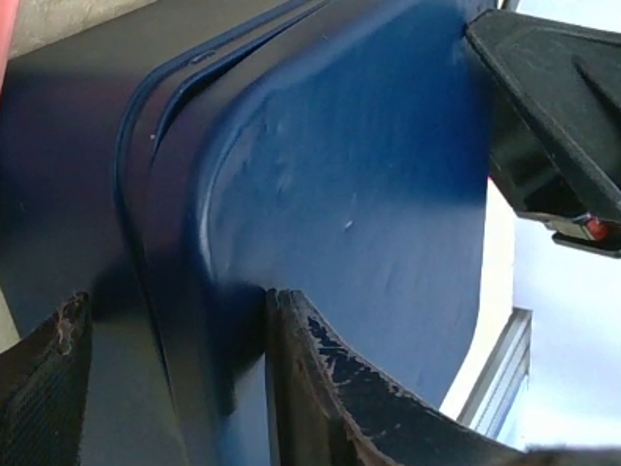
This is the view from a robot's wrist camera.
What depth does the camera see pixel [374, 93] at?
approximately 17.0 cm
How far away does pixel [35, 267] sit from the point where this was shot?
approximately 14.8 cm
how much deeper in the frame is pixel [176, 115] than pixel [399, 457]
approximately 6.0 cm
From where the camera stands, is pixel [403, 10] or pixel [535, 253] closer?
pixel [403, 10]
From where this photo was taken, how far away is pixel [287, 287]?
approximately 15.0 cm
